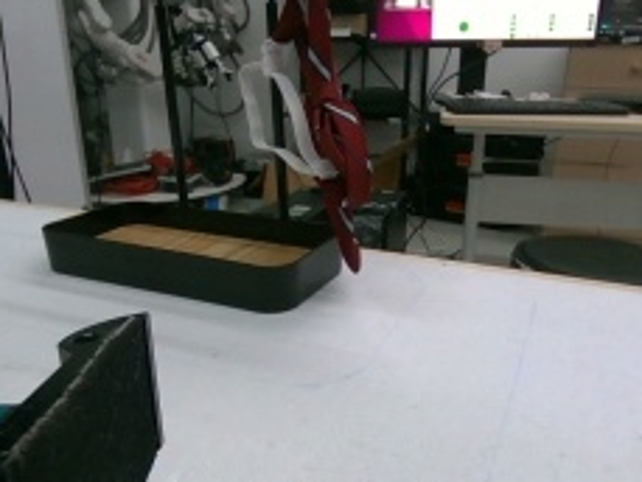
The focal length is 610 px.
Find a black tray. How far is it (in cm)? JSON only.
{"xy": [267, 287], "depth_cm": 36.0}
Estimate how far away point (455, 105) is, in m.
1.49
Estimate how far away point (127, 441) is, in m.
0.09
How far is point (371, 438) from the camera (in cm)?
25.2
